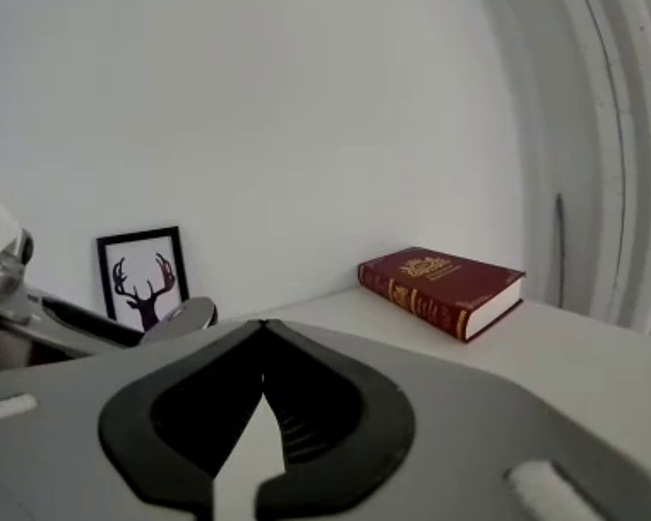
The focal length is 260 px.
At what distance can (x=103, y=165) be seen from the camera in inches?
12.75

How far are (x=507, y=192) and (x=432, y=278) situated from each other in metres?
0.626

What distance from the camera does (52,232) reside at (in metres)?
0.311

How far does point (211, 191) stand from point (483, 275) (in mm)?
512

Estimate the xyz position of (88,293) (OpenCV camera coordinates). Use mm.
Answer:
(-433, 91, 369)

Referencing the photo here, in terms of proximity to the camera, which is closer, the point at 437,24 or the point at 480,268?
the point at 480,268

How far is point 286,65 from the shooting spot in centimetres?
41.4

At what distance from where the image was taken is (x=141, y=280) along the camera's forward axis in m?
0.390

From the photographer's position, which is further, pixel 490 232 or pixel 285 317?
pixel 490 232

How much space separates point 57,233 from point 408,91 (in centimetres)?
83.8

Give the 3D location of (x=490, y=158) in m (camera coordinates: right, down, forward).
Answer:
(0.547, -0.294, 0.750)

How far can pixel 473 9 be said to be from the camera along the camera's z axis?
615 mm

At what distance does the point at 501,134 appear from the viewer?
76.1cm

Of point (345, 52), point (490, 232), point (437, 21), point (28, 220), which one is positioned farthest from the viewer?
point (490, 232)

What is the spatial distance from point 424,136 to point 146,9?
0.698 metres

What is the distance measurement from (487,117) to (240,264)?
86.1 centimetres

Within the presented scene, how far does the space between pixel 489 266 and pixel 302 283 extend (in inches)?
14.42

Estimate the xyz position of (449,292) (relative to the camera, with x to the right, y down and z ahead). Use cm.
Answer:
(19.8, 5.5, 41.9)

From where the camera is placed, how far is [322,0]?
1.315ft

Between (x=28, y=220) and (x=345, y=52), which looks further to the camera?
(x=345, y=52)

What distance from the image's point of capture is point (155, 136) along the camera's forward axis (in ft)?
1.147

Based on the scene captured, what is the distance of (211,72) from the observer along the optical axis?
35.7 centimetres

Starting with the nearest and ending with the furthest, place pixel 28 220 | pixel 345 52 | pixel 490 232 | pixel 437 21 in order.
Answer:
1. pixel 28 220
2. pixel 345 52
3. pixel 437 21
4. pixel 490 232
